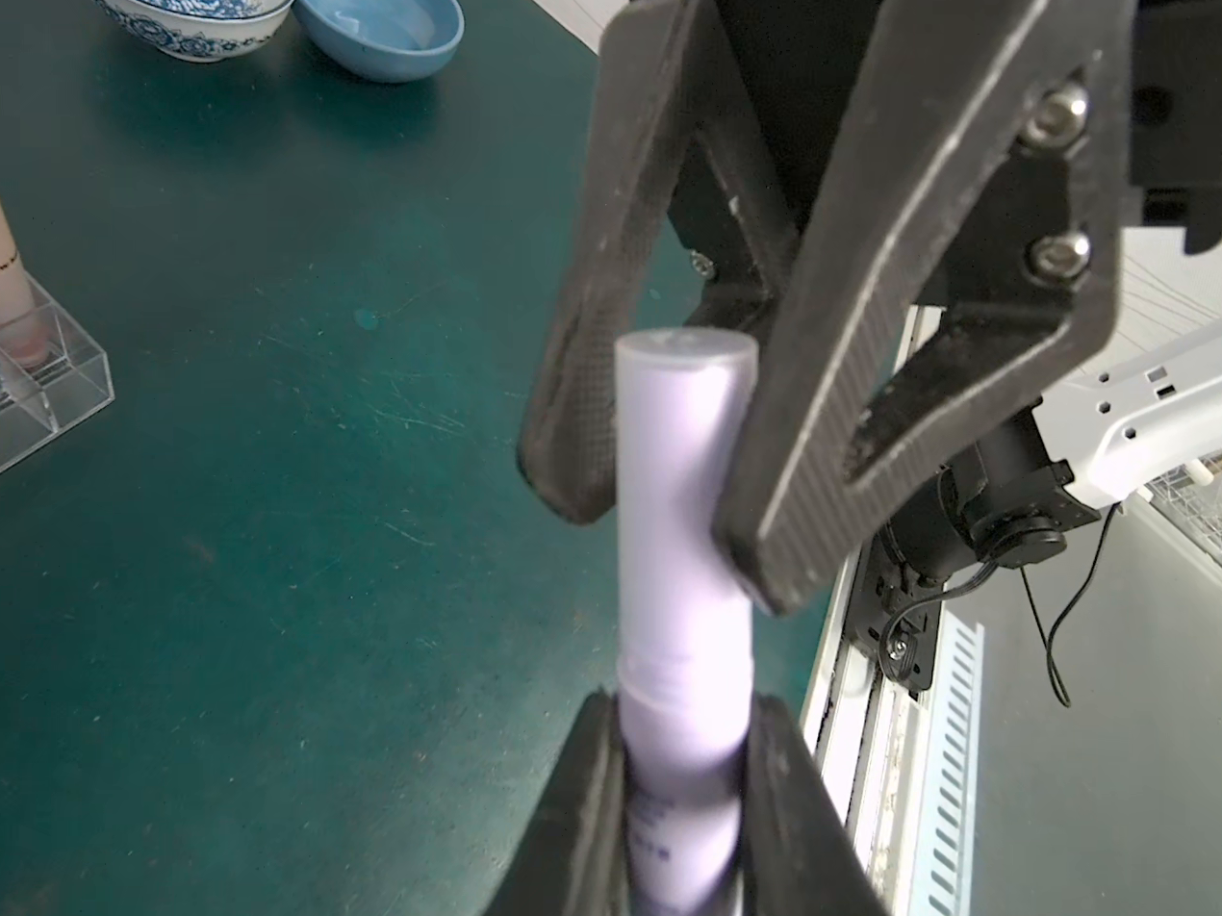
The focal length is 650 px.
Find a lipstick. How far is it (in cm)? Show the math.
Position in the image: (680, 508)
Edges: (619, 645), (752, 645)
Span in pixels = 752 − 619 = 133 px
Physical span ≈ 1.6 cm
Distance from the camera = focal length × physical span / span in pixels = 650 × 1.6 / 133 = 7.8 cm
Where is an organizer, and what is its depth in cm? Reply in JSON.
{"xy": [64, 397], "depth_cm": 28.2}
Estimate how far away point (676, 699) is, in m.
0.07
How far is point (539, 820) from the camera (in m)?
0.07
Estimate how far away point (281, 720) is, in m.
0.27
